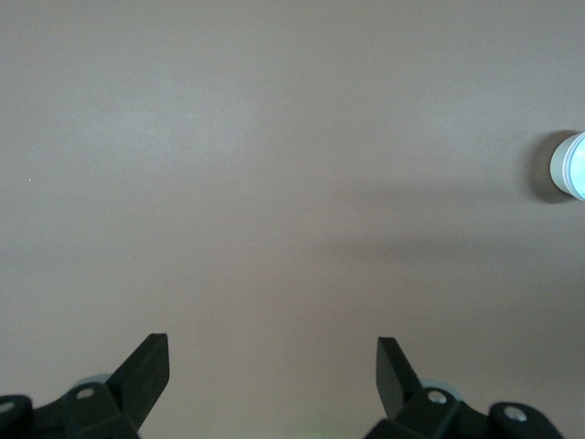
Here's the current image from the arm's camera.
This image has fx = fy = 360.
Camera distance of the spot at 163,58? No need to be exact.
55 centimetres

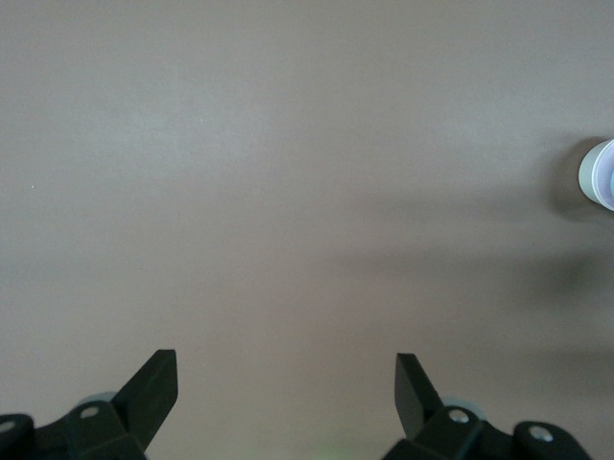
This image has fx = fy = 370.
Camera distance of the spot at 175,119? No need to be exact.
56 centimetres

